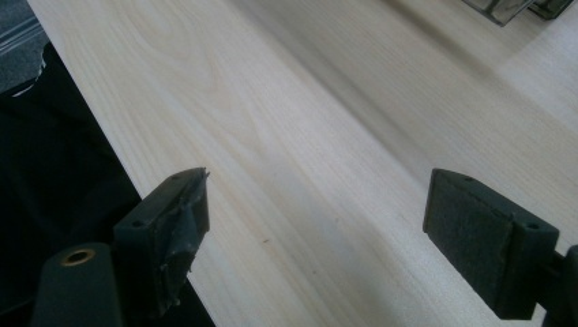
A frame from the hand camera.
what is distance of pixel x=337, y=214 to the camera
[A] 14.0 centimetres
[B] 9.0 centimetres
[C] 21.7 centimetres
Answer: A
Pixel x=455, y=210 and pixel x=353, y=308: which is further from the camera?
[A] pixel x=353, y=308
[B] pixel x=455, y=210
Answer: A
If I'm looking through this camera, how far away is pixel x=506, y=274?
[A] 22.3 centimetres
[B] 14.9 centimetres
[C] 6.7 centimetres
[D] 10.0 centimetres
Answer: C
Camera-to-pixel x=94, y=105 range?
[A] 16.9 centimetres
[B] 8.1 centimetres
[C] 3.9 centimetres
Answer: A
i need the depth for pixel x=372, y=289
[A] 19.3 centimetres
[B] 8.6 centimetres
[C] 12.9 centimetres
Answer: C
What depth does the camera see pixel x=52, y=225 at?
[A] 10.8 centimetres
[B] 75.2 centimetres
[C] 20.7 centimetres
[D] 39.4 centimetres
Answer: C
Report the point-to-point distance between pixel x=455, y=210 and pixel x=372, y=289.
[A] 6.3 centimetres
[B] 4.0 centimetres
Answer: A
Calculate the distance from pixel x=506, y=274 to pixel x=52, y=225.
[A] 25.8 centimetres
[B] 56.7 centimetres
Answer: A
